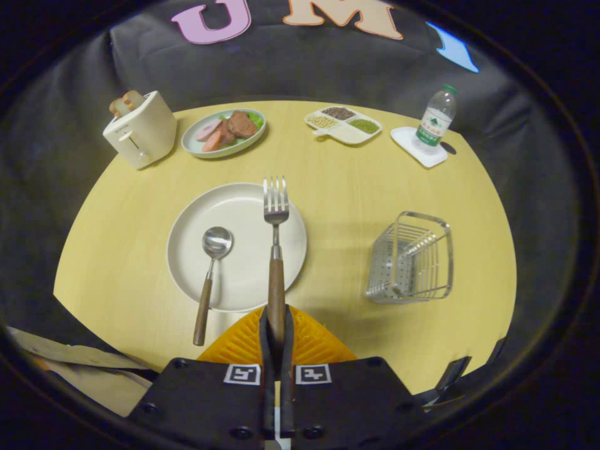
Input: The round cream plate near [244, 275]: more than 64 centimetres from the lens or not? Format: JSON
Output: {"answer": false}
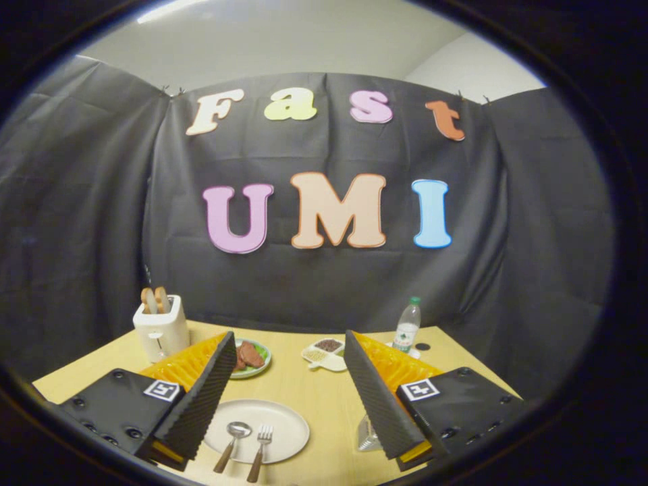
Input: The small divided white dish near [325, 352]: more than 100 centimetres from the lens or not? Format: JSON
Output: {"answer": false}
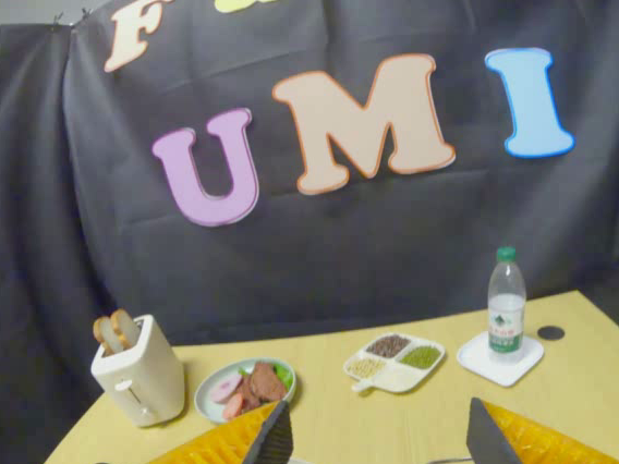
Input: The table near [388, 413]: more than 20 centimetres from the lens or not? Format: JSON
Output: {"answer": true}
